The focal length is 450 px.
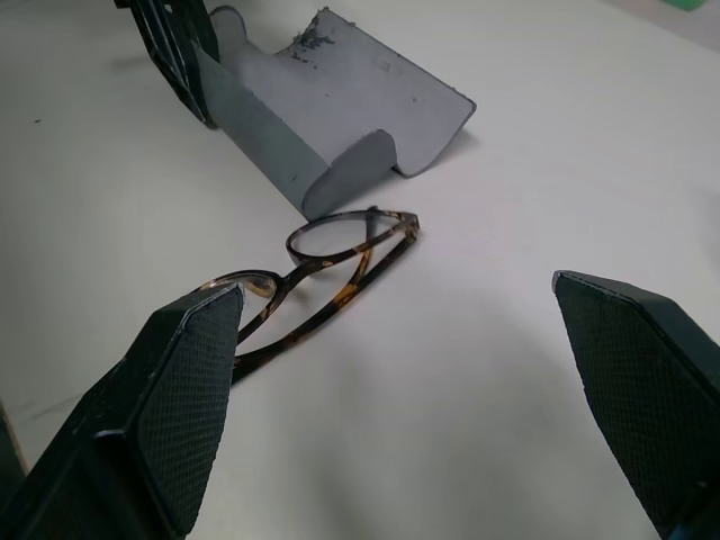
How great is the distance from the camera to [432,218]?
0.737 ft

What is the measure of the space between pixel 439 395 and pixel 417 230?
0.086 metres

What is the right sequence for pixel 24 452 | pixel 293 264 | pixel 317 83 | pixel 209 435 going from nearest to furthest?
pixel 209 435
pixel 24 452
pixel 293 264
pixel 317 83

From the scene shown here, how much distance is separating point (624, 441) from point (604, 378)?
0.036 ft

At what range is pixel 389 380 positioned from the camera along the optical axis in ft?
0.539

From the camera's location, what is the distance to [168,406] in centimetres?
6.4

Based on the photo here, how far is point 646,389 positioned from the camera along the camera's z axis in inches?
2.75

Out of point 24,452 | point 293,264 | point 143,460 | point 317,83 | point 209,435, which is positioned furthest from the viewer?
point 317,83

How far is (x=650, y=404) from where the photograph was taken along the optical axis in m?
0.069

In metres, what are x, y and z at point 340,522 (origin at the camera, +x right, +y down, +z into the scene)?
(-0.005, 0.076, 0.131)

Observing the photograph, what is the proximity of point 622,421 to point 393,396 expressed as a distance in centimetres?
9.2

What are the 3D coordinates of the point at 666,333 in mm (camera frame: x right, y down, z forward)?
(47, 10, 67)

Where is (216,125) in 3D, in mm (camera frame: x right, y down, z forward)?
(-80, -81, 253)

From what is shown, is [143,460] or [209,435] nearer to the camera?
[143,460]

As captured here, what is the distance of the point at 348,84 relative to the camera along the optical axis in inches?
11.56

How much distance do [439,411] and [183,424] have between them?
0.107 meters

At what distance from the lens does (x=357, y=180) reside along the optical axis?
222mm

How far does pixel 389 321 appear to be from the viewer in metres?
0.182

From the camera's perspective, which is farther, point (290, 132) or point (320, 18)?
point (320, 18)

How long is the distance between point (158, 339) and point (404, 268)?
0.470ft

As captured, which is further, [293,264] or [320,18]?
[320,18]

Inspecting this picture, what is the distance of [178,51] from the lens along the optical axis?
0.231 m
